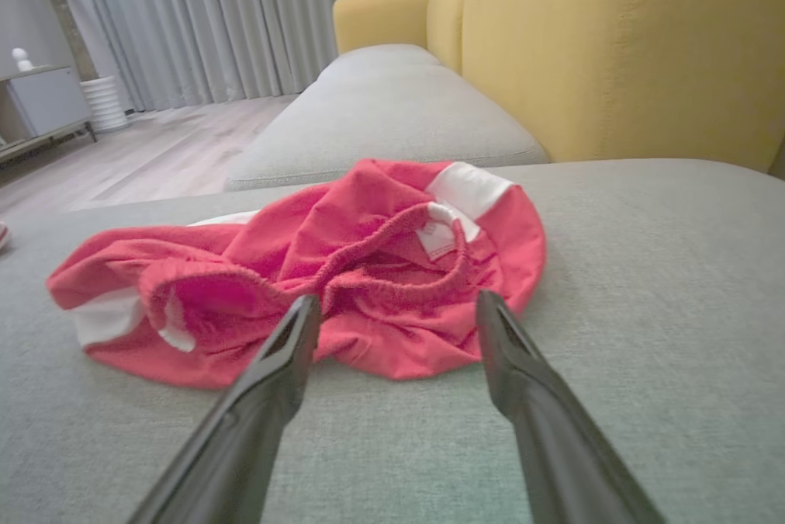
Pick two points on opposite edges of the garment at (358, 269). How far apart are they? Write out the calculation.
Real span ~ 27.2 cm
Opposite edges: (47, 285), (544, 261)
Apparent span = sqrt((544 - 47)**2 + (285 - 261)**2) = 498 px
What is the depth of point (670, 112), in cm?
51.1
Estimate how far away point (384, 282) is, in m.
0.198
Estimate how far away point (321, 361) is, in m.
0.207
